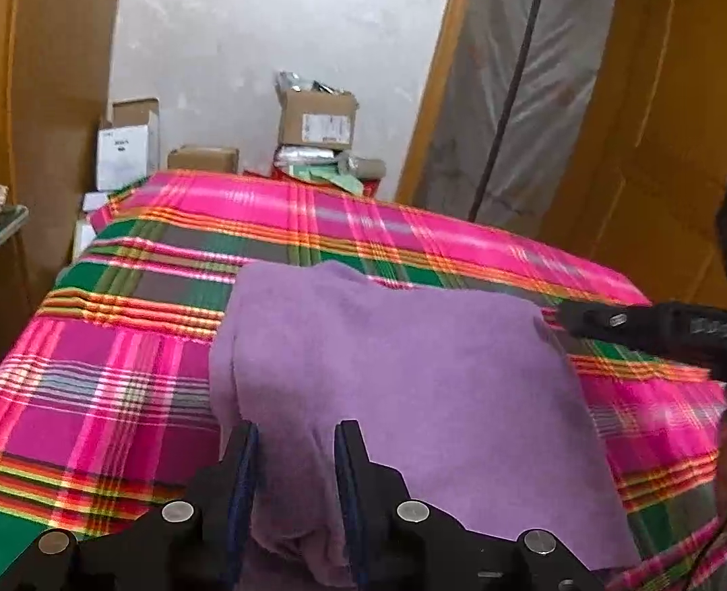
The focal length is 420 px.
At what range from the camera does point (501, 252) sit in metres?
0.503

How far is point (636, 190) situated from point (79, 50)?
176.3 centimetres

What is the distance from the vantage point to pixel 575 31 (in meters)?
1.343

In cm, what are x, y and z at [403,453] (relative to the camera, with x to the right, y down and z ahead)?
(1.6, 5.8, 14.5)

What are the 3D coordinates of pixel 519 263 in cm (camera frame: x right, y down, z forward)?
(19.7, -4.1, 49.8)

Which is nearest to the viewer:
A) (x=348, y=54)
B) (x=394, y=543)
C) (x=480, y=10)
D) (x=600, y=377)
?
(x=394, y=543)

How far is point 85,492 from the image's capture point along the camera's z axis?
13.3 centimetres

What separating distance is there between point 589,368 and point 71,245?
117.9 cm

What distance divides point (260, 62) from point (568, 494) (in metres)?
1.238

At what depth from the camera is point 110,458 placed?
152mm

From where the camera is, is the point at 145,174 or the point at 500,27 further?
the point at 500,27

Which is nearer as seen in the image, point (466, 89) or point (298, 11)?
point (298, 11)

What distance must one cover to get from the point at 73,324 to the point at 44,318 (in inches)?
0.89

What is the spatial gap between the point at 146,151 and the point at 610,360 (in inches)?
45.35

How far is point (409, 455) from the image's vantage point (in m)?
0.145

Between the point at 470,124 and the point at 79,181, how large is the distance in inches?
55.15

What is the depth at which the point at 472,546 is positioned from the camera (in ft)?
0.222

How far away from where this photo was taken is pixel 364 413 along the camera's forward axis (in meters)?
0.151

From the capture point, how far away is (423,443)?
0.151 metres

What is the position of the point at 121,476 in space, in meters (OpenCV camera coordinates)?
(-0.105, 0.079, 0.147)

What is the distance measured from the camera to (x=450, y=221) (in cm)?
54.4

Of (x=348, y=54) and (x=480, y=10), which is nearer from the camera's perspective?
(x=348, y=54)

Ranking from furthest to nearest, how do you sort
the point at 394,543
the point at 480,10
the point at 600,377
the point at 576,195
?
1. the point at 576,195
2. the point at 480,10
3. the point at 600,377
4. the point at 394,543
